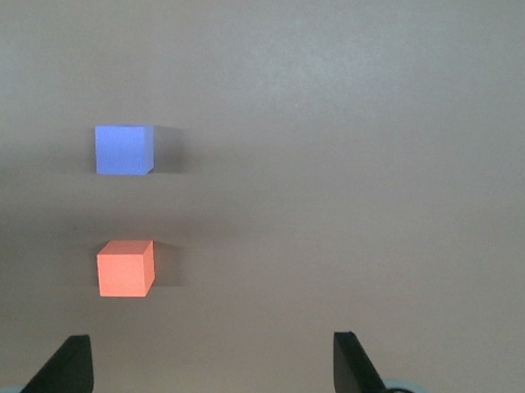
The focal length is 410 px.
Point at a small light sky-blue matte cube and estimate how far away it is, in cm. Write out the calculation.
Location: (123, 144)
Opposite edges: (124, 125), (124, 174)
Size in the image = 174 - 125 = 49 px
Real size ≈ 6.0 cm
Depth = focal length · real size / size in the image = 410 · 6.0 / 49 = 50.2 cm
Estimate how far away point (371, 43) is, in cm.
53.2
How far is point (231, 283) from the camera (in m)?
0.61
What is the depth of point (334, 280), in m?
0.61
